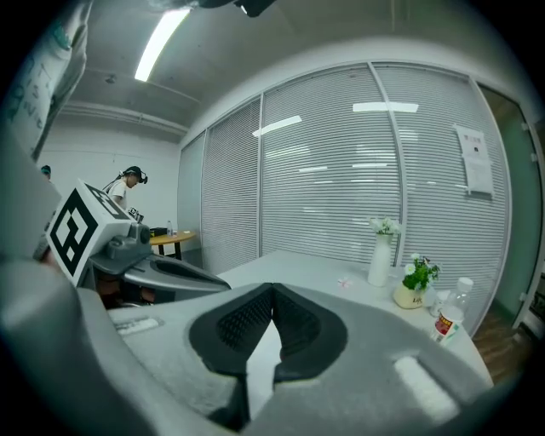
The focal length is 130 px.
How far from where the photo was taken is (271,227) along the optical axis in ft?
3.73

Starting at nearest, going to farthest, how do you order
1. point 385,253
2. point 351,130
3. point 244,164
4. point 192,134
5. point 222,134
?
point 385,253 < point 351,130 < point 244,164 < point 222,134 < point 192,134

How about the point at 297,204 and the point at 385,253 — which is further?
the point at 297,204

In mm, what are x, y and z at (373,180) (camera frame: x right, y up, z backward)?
(661, 254, -702)

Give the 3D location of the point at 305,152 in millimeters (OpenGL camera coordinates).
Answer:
(256, 523, -939)

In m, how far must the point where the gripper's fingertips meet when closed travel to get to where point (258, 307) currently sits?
0.03

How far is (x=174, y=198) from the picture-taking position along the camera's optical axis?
2304mm

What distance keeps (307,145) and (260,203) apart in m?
0.65

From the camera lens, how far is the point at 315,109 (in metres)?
0.86

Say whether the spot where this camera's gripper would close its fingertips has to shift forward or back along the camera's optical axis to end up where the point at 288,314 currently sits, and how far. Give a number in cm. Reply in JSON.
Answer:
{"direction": "back", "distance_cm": 2.6}

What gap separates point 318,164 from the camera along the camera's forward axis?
0.89 m

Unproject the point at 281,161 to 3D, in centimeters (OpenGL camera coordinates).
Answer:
(7.3, 49.5, -105.4)

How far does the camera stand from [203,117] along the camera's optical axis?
1778 mm

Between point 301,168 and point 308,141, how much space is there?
0.23m

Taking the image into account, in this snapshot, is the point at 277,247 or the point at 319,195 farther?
the point at 277,247

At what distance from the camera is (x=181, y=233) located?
1580 millimetres

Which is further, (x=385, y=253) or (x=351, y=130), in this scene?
(x=351, y=130)

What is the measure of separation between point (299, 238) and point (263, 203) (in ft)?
1.49

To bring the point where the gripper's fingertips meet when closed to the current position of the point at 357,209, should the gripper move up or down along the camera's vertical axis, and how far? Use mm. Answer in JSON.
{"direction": "up", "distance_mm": 111}

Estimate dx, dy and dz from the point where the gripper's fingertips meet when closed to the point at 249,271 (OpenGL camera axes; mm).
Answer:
(-124, -236, -562)

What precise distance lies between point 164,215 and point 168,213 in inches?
3.45

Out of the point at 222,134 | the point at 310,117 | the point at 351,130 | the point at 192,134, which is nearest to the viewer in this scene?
the point at 351,130

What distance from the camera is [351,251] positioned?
79.5 cm

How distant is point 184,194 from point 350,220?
2602mm

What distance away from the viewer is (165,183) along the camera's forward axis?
2.15 m

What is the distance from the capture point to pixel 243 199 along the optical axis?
1.29m

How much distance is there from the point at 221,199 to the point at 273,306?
1547 mm
